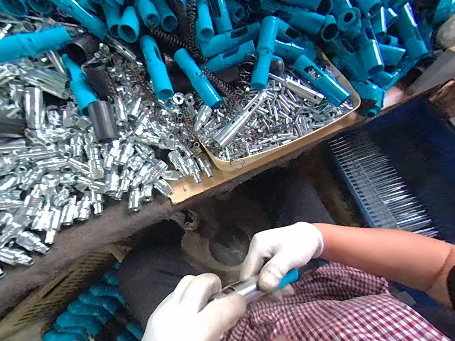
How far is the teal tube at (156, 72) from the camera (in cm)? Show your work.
Edges: (145, 35), (167, 99)
Physical size: about 12.3 cm
Size in pixels = sqrt((167 - 145)^2 + (99 - 35)^2) = 68 px
Focal length: about 200 px
Depth = focal length * physical size / size in pixels = 200 * 12.3 / 68 = 36.2 cm
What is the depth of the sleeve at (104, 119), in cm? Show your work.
Edges: (97, 100), (108, 142)
Physical size: about 7.2 cm
Size in pixels = sqrt((108 - 97)^2 + (142 - 100)^2) = 43 px
Depth = focal length * physical size / size in pixels = 200 * 7.2 / 43 = 33.5 cm
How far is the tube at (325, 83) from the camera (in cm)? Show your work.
Edges: (296, 59), (344, 102)
Physical size: about 11.9 cm
Size in pixels = sqrt((344 - 296)^2 + (102 - 59)^2) = 64 px
Depth = focal length * physical size / size in pixels = 200 * 11.9 / 64 = 37.2 cm
